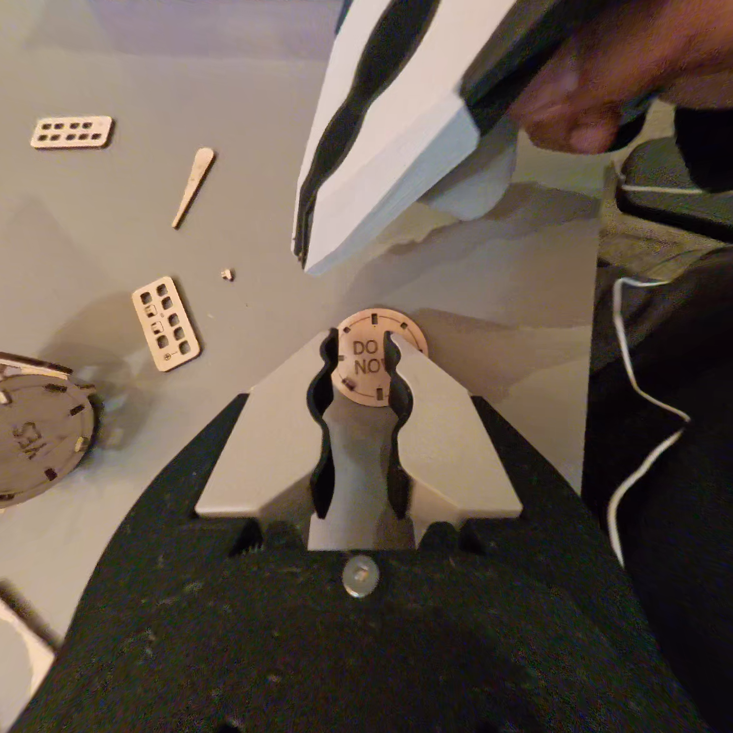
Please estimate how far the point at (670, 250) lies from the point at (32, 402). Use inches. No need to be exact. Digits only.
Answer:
51
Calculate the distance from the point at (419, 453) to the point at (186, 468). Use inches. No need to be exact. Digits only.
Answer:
2
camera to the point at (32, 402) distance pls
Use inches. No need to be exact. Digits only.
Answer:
5
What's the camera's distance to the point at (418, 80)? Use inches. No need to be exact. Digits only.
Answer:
3
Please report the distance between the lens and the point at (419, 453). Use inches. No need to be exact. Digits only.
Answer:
3
